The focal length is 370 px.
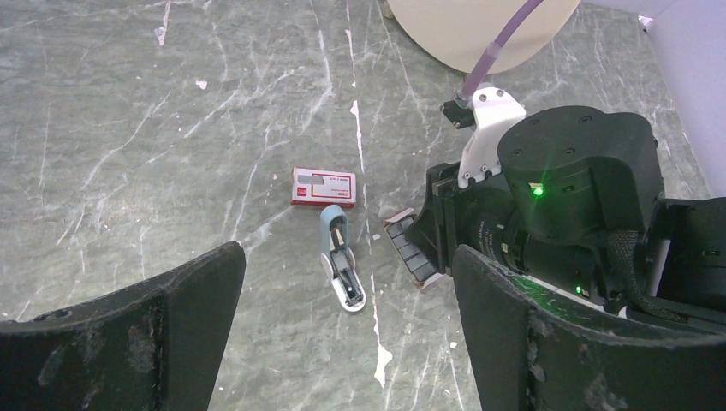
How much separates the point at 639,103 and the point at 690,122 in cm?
14.5

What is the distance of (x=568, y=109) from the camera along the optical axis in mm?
207

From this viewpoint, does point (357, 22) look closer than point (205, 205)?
No

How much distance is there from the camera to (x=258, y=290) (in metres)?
0.359

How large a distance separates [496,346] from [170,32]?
47.8cm

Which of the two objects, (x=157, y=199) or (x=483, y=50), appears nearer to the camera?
(x=157, y=199)

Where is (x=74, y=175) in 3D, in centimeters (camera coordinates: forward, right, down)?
(34.6, -27.2, -3.0)

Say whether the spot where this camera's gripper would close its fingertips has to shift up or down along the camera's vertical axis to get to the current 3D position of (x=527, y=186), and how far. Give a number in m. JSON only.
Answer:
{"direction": "up", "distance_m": 0.029}

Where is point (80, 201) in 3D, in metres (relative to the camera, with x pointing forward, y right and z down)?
(0.340, -0.263, -0.006)

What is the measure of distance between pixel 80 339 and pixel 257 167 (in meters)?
0.349

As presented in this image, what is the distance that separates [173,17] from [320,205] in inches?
11.25

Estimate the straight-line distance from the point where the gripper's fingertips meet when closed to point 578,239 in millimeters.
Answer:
139

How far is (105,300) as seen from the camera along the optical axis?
0.087 m

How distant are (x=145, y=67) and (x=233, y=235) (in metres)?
0.215

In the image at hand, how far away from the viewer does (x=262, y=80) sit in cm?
43.7

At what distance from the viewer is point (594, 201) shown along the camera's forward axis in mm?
190

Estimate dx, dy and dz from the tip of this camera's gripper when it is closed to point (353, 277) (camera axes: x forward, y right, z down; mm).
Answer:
(227, -3, 54)

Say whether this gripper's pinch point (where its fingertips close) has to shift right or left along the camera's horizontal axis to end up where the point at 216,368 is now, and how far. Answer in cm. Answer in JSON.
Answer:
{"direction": "left", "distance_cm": 4.3}

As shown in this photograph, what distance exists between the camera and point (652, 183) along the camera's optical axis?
186 mm

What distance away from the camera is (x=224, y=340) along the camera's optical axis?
0.130m

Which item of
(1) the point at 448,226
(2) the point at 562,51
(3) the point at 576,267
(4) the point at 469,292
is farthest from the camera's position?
(2) the point at 562,51

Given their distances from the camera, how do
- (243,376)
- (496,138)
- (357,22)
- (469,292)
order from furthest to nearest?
(357,22) → (243,376) → (496,138) → (469,292)

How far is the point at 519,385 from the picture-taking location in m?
0.087

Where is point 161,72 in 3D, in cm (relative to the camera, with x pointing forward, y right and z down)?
(40.5, -22.2, -15.0)

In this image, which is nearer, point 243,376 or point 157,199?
point 243,376

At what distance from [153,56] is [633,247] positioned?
0.472 metres

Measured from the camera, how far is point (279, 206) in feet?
1.289
